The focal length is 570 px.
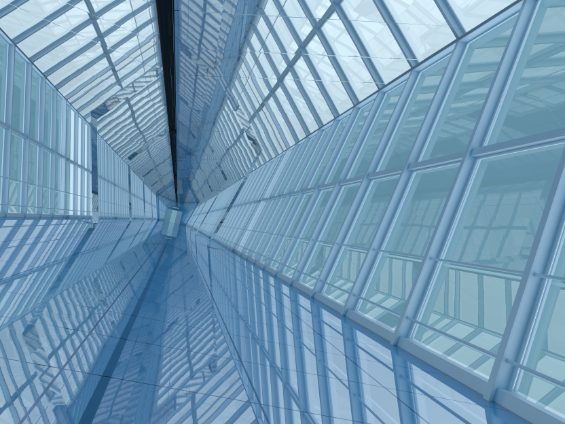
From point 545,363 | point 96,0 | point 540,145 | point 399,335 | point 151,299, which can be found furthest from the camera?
point 545,363

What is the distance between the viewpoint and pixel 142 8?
26.5 feet

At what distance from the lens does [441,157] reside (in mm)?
7872

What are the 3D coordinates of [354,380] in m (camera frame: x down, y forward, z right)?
(1.10, 4.49, 0.50)

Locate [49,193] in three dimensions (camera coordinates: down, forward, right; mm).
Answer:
(-613, 20059, -7844)

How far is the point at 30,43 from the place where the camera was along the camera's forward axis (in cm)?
1447

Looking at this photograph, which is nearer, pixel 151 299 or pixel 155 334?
pixel 155 334

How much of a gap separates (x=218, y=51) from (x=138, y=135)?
16.3m

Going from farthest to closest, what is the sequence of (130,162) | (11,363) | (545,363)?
(130,162), (545,363), (11,363)

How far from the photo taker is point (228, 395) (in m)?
3.40

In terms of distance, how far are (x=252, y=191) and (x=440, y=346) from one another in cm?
1381

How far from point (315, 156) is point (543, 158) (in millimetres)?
18445

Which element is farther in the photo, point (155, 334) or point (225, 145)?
point (225, 145)

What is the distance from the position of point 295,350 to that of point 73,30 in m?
8.79

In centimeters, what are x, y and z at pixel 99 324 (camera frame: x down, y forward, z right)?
(75, 448, -129)

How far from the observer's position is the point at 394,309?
2861 centimetres

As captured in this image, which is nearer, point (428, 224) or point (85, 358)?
point (85, 358)

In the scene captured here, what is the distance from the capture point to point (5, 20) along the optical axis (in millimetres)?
12782

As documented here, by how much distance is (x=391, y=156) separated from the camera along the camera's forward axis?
97.4ft

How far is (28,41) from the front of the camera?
14273mm

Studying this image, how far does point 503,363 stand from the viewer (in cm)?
484

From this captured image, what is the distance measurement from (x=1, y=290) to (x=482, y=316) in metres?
33.1

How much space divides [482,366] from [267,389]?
34328 millimetres
